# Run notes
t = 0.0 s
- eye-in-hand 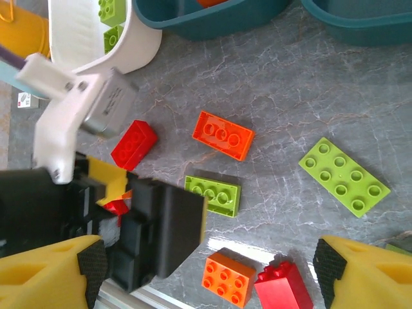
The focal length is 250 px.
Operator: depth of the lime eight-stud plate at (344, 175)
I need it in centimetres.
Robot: 20.1 cm
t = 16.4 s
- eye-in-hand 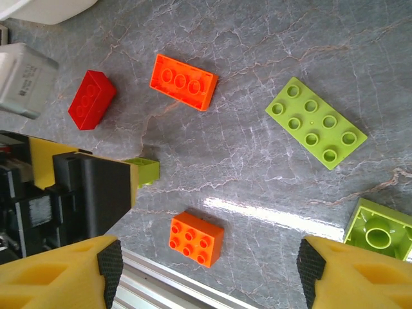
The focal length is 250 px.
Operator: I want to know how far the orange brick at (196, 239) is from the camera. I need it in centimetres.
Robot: 22.8 cm
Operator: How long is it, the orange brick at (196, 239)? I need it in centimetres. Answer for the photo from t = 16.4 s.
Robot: 5.2 cm
